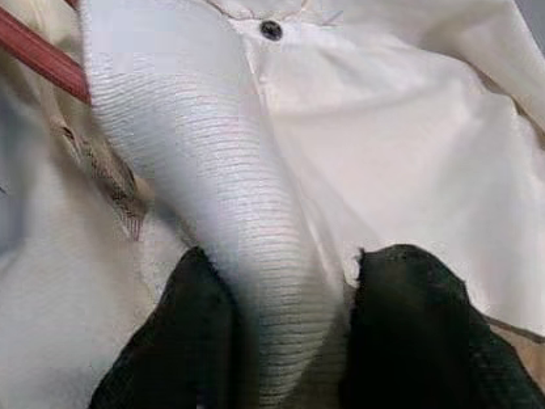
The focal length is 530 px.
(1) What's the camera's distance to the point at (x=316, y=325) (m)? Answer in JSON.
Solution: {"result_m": 0.075}
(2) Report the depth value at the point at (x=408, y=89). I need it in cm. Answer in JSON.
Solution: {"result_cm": 24.0}
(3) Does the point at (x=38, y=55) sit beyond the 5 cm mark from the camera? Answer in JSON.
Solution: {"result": true}
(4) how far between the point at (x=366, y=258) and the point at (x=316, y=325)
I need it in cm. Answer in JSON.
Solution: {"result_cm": 1.3}
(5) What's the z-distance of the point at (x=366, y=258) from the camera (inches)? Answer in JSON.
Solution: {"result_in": 3.2}
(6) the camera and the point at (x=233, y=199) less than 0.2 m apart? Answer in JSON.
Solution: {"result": true}
